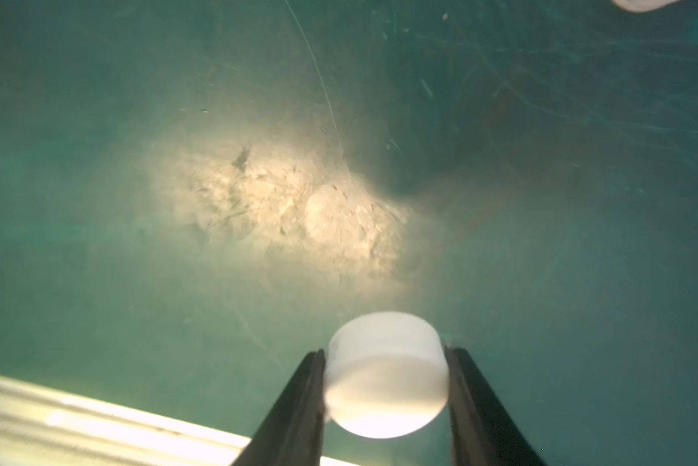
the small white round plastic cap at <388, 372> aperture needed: 0.034 m.
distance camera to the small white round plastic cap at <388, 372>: 0.077 m.
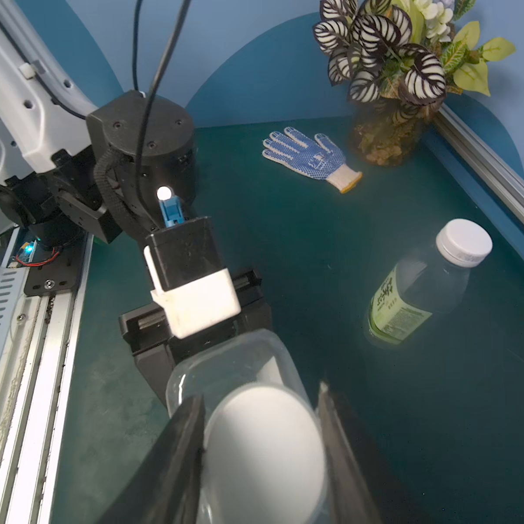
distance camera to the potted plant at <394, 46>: 0.436 m.
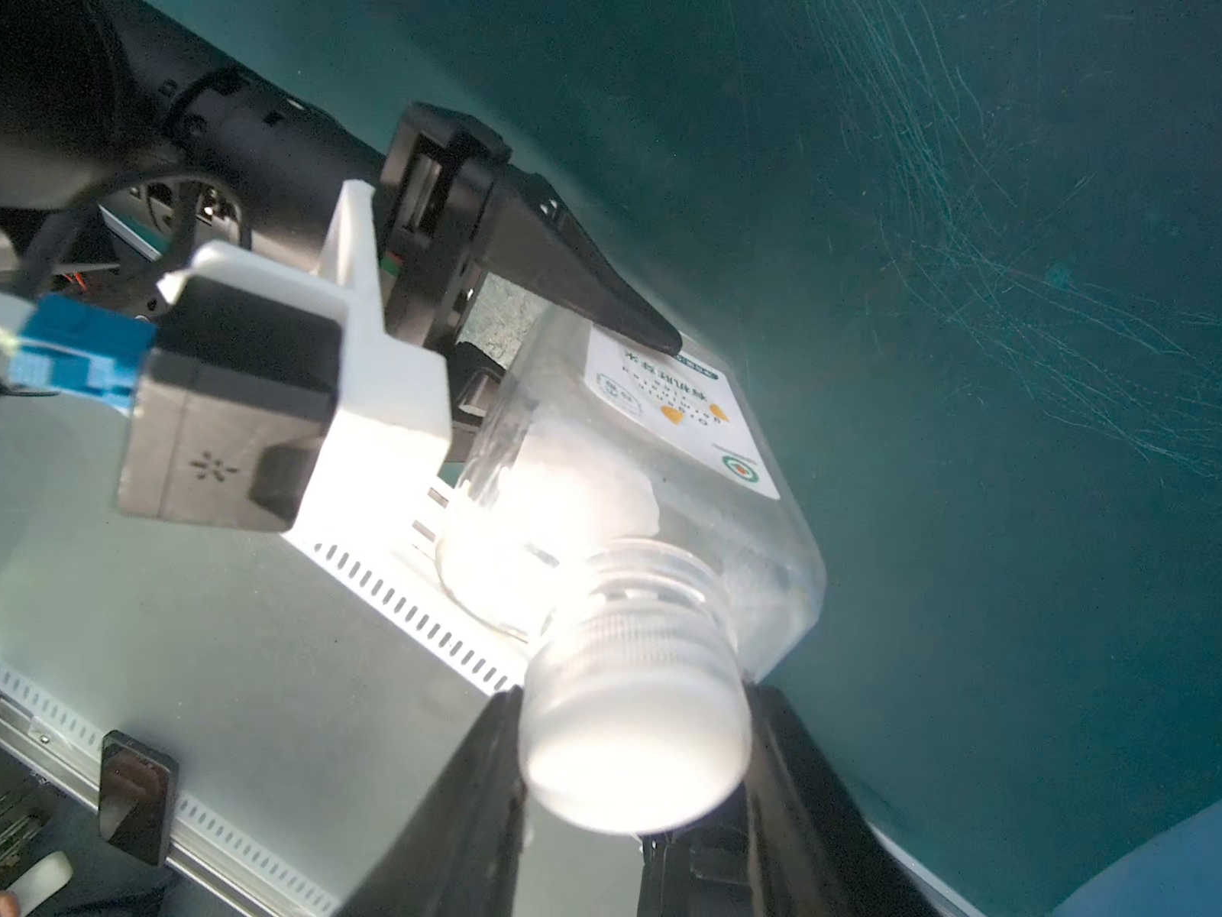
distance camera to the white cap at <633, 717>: 0.076 m.
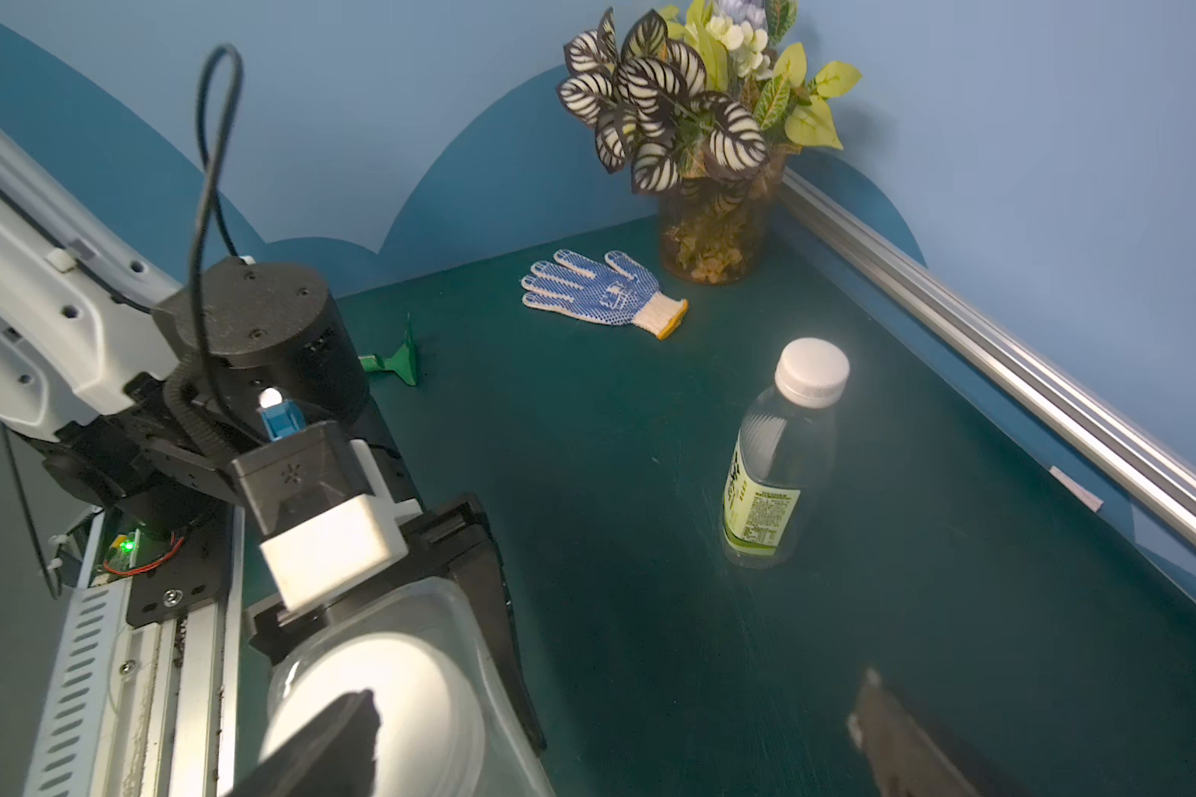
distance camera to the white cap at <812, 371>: 0.309 m.
